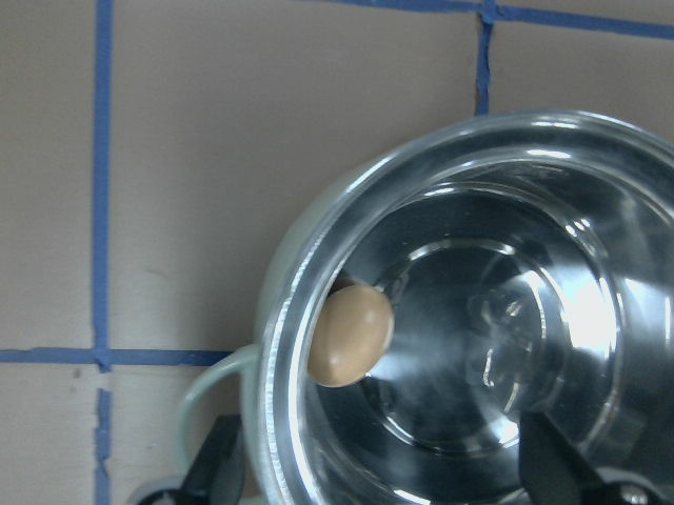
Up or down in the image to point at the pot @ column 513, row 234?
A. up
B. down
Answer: A
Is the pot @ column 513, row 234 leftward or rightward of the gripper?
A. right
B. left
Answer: A
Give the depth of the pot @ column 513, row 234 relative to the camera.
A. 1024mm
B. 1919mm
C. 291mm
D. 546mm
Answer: C
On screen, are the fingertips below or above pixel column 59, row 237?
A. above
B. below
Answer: B
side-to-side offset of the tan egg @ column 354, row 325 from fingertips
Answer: 6mm left
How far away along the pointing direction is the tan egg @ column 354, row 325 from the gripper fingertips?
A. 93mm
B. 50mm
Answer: A
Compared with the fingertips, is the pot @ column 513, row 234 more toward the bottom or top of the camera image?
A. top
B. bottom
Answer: A
